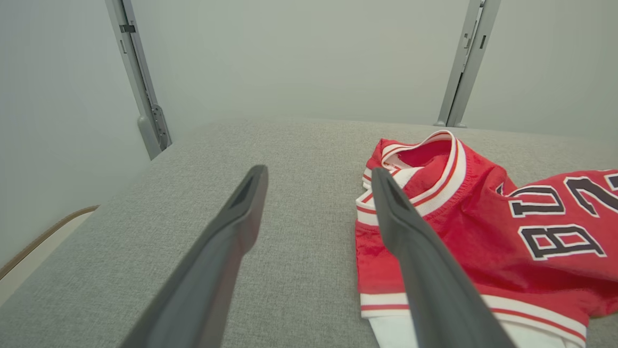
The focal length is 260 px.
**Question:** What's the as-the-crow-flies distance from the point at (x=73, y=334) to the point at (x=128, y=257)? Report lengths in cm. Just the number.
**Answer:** 6.7

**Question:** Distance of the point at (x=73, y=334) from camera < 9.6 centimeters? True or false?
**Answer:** False

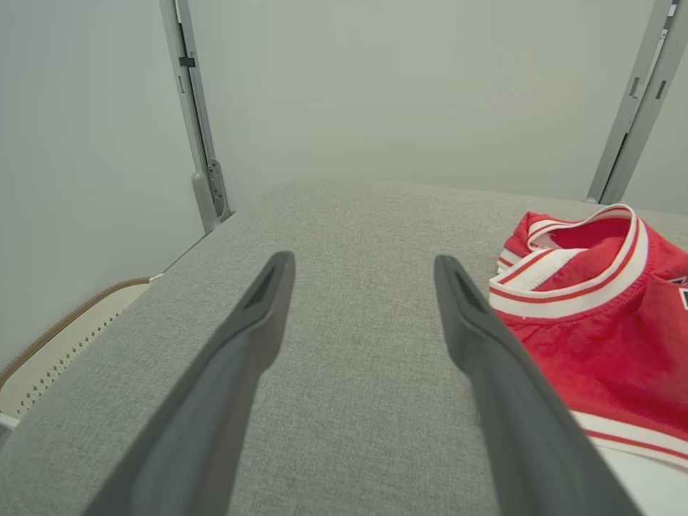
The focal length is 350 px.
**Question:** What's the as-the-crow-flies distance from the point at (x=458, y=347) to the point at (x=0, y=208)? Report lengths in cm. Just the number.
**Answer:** 61.8

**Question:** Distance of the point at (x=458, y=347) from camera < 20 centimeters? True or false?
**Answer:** True

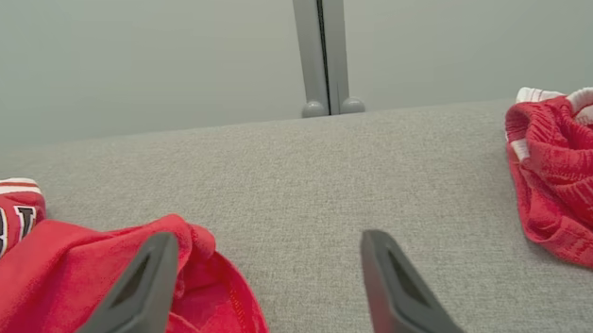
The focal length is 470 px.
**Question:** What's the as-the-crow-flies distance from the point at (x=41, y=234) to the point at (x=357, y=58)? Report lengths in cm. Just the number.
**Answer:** 63.7

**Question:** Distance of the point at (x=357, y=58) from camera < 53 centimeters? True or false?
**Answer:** False

